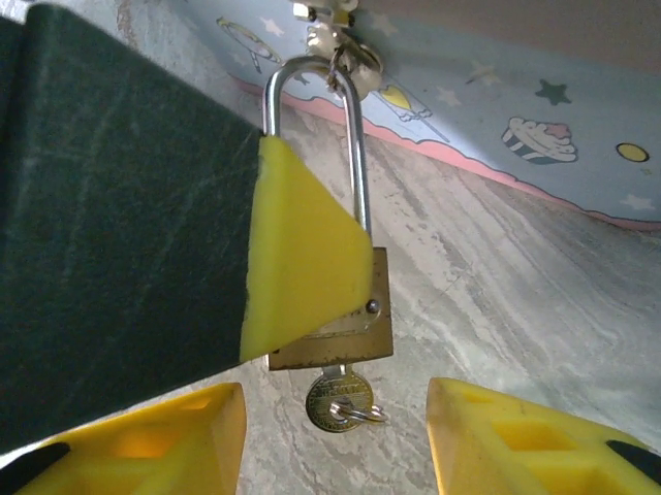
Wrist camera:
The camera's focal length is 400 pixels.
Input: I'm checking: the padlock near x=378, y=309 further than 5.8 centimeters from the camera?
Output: Yes
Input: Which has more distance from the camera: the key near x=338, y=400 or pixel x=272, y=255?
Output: The key near x=338, y=400
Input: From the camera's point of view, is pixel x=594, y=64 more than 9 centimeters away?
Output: No
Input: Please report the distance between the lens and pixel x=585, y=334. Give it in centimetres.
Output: 10.1 centimeters
